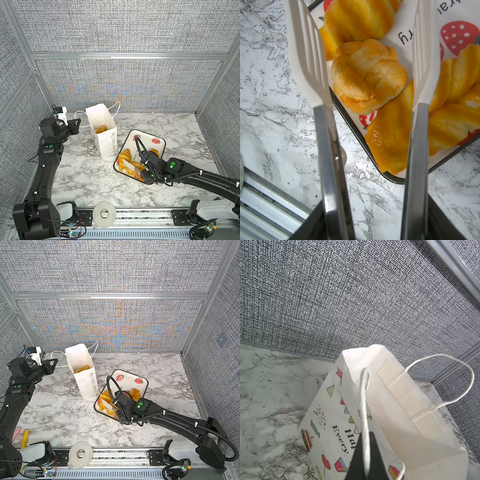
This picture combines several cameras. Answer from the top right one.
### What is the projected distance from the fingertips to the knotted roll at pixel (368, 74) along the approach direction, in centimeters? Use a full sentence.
Only counting the approach direction, the knotted roll at pixel (368, 74) is forward of the fingertip plane by 9.7 centimeters.

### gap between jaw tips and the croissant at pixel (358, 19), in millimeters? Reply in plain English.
Straight-line range from the fingertips to the croissant at pixel (358, 19): 165 millimeters.

